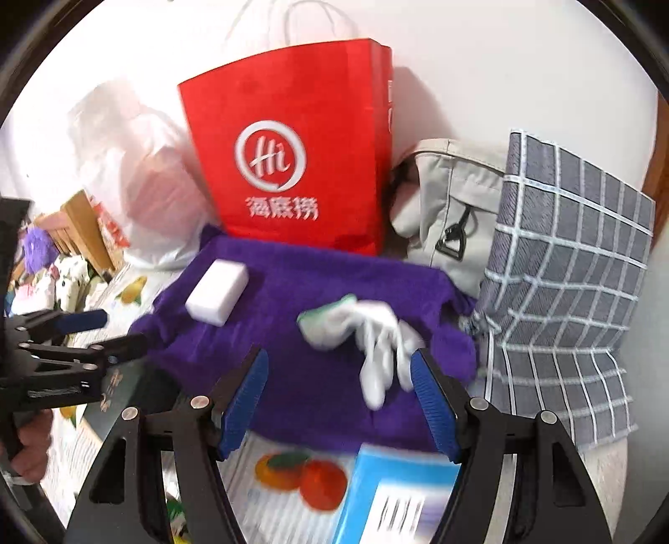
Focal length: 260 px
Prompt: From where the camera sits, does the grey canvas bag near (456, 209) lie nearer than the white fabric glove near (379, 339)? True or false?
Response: false

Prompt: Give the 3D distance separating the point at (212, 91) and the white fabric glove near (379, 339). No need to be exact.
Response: Measured point to point, the point at (212, 91) and the white fabric glove near (379, 339) are 30 centimetres apart.

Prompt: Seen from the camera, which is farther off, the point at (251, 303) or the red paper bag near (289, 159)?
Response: In this photo, of the point at (251, 303) and the red paper bag near (289, 159), the more distant one is the point at (251, 303).

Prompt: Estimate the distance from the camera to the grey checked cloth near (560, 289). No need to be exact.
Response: The picture puts the grey checked cloth near (560, 289) at a depth of 18 centimetres.

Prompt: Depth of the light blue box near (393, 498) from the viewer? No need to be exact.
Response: Measured from the camera, the light blue box near (393, 498) is 12 centimetres away.

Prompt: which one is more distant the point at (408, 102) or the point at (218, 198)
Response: Comparing the point at (408, 102) with the point at (218, 198), the object at greater depth is the point at (218, 198).

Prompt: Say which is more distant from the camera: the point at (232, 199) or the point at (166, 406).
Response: Between the point at (232, 199) and the point at (166, 406), the greater distance from the camera belongs to the point at (232, 199).

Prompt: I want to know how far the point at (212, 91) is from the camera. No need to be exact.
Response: From where the picture was taken, the point at (212, 91) is about 19 centimetres away.

